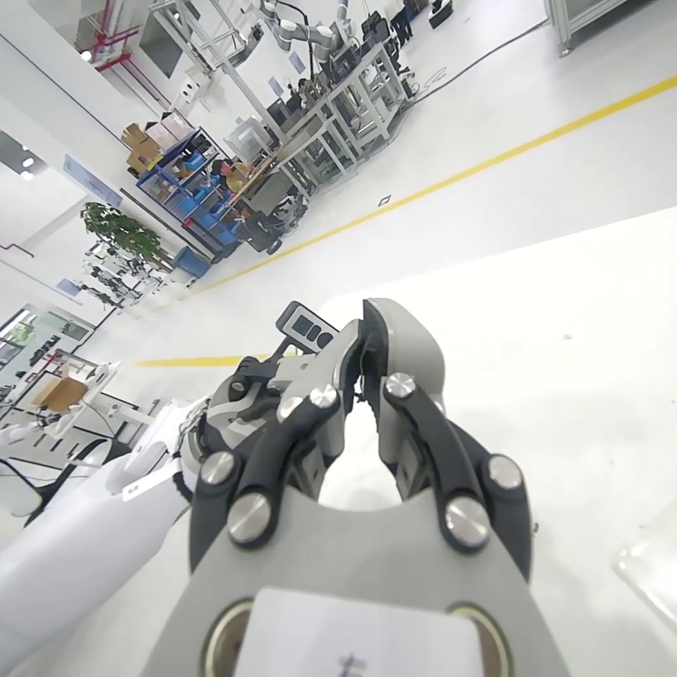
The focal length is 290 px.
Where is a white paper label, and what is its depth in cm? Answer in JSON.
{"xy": [298, 633], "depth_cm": 4.6}
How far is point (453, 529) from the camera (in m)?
0.058
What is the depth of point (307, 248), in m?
3.075
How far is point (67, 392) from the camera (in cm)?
216.9
